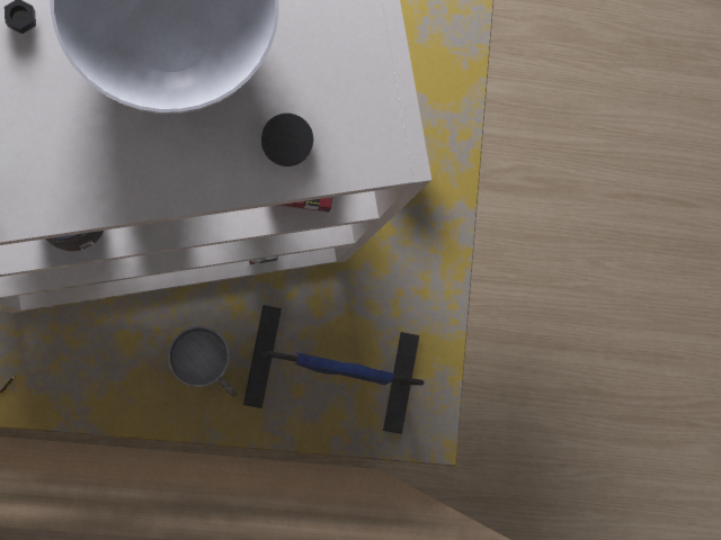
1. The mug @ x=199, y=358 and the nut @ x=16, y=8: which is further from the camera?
The mug
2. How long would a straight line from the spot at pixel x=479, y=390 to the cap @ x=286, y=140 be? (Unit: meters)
1.69 m
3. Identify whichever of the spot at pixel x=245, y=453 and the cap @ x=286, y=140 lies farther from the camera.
The spot at pixel x=245, y=453
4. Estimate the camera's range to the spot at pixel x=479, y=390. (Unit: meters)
2.59 m
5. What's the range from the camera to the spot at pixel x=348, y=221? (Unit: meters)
1.23 m
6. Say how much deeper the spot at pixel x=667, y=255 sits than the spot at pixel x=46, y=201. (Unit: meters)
1.72 m
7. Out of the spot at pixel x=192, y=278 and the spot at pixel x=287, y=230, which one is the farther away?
The spot at pixel x=192, y=278
